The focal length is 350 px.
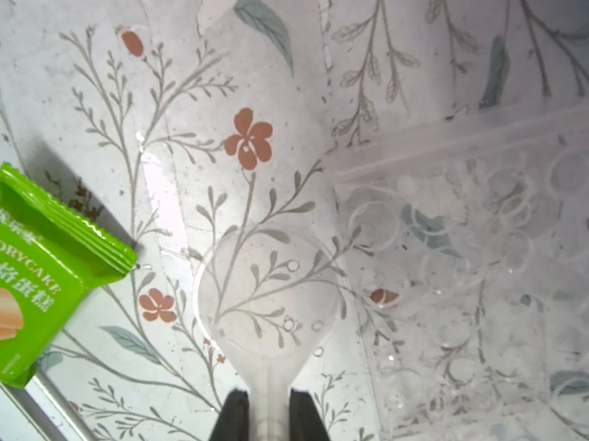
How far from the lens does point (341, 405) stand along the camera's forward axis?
0.167 meters

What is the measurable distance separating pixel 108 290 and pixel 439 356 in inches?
5.74

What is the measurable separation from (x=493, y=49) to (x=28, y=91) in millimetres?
164

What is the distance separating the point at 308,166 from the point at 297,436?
0.084 metres

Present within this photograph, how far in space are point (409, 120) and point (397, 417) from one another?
0.419 ft

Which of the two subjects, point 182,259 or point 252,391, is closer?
point 252,391

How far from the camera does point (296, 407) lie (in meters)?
0.085

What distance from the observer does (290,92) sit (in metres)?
0.124

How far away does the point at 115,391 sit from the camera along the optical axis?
15.9 cm

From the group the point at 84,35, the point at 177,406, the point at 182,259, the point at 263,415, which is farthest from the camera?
the point at 177,406

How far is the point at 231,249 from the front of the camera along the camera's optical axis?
0.141m

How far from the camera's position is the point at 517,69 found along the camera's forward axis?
0.414 feet

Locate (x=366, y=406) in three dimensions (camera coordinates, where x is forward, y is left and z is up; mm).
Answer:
(168, -32, -81)

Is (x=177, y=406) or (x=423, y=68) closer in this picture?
(x=423, y=68)

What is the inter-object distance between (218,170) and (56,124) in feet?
0.202

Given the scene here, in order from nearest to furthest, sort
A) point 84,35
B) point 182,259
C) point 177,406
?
point 84,35, point 182,259, point 177,406

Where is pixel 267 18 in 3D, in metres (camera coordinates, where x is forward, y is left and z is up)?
(0.116, 0.009, 0.064)

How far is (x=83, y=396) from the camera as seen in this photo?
15.9 cm

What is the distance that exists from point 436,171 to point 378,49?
0.047 metres

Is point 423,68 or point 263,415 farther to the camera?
point 423,68

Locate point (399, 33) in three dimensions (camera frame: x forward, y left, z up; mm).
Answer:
(121, -35, 60)

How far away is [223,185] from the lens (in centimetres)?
13.3

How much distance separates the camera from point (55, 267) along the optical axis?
12.3 centimetres
